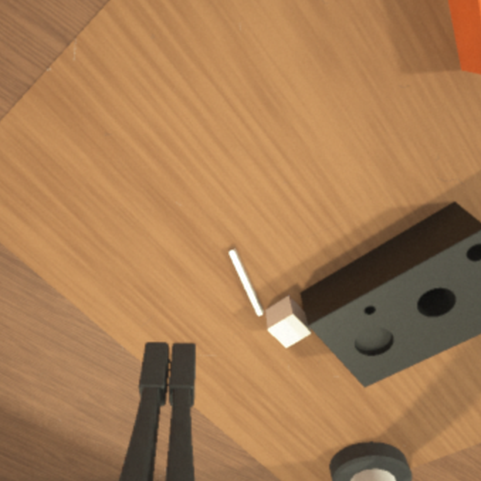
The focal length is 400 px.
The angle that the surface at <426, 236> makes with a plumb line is 0°.
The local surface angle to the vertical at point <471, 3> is 1°.
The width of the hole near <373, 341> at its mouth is 3 cm.
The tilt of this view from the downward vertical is 29°.
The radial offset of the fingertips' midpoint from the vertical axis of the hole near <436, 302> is 21 cm.
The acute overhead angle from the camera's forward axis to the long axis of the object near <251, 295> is 19°.
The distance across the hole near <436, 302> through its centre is 3 cm.
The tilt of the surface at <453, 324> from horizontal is 0°.
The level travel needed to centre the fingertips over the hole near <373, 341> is 20 cm.
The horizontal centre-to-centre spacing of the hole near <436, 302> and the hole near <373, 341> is 6 cm.
